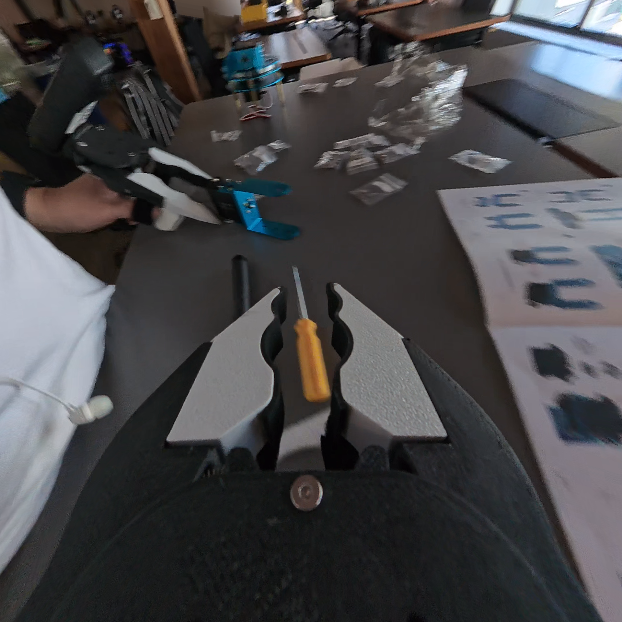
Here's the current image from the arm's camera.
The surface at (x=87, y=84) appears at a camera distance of 0.23 metres.
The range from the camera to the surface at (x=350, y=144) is 0.42 metres.
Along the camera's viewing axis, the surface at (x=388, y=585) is 0.04 metres out.
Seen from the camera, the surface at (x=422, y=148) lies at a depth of 0.40 metres.
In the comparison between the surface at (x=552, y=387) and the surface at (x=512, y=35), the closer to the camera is the surface at (x=552, y=387).
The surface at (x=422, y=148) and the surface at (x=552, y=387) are 0.37 metres apart.
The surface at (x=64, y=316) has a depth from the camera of 0.23 metres.
